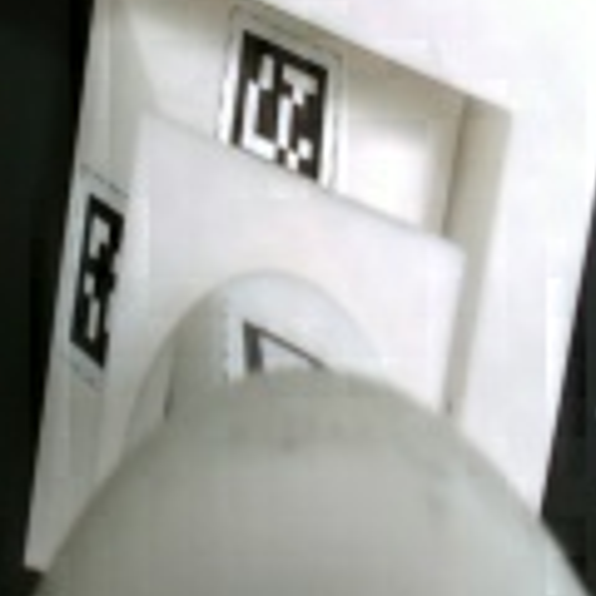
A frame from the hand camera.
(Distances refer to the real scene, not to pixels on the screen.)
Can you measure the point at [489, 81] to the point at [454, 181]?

approximately 21mm

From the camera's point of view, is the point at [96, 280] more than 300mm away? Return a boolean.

false

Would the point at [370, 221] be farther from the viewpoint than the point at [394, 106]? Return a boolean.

false

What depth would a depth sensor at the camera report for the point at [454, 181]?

approximately 183mm

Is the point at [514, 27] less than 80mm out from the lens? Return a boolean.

false

